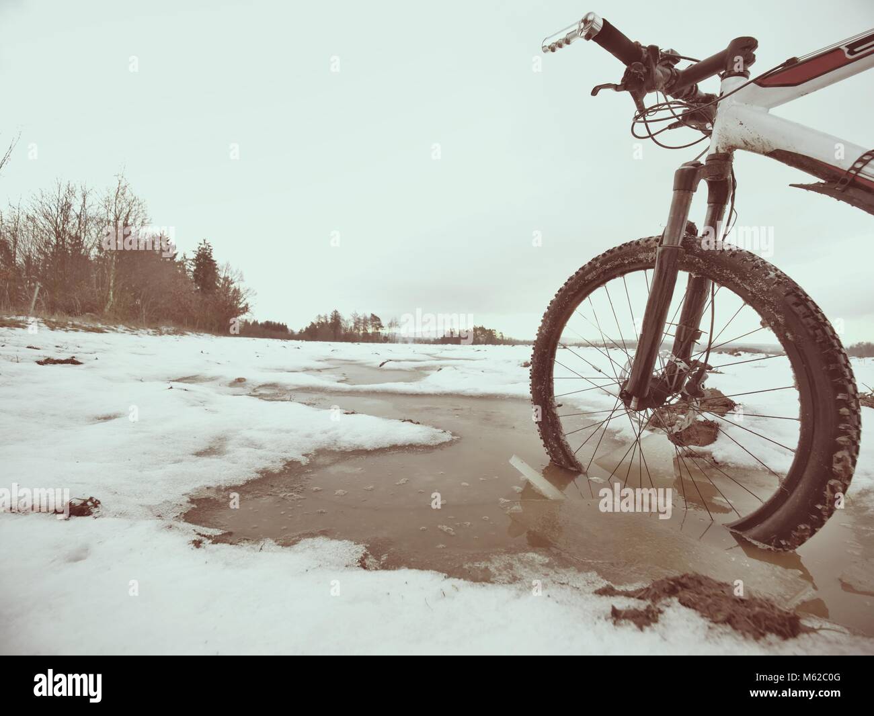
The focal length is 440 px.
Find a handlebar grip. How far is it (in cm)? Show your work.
Pixel: (617, 43)
Endpoints: (599, 29), (639, 61)
Apparent size = √((639 − 599)² + (61 − 29)²) = 51 px
Real size ≈ 9.1 cm
Distance = focal length × real size ÷ apparent size = 440 × 9.1 ÷ 51 = 78.5 cm
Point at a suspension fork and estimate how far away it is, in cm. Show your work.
Pixel: (669, 283)
Endpoints: (644, 407), (714, 154)
Apparent size = √((714 − 644)² + (407 − 154)²) = 263 px
Real size ≈ 46.7 cm
Distance = focal length × real size ÷ apparent size = 440 × 46.7 ÷ 263 = 78.1 cm
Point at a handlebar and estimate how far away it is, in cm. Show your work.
Pixel: (641, 54)
Endpoints: (548, 37), (747, 72)
Apparent size = √((747 − 548)² + (72 − 37)²) = 202 px
Real size ≈ 35.9 cm
Distance = focal length × real size ÷ apparent size = 440 × 35.9 ÷ 202 = 78.2 cm
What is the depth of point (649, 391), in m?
0.800
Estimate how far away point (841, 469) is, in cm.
54.9
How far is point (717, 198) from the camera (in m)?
0.792
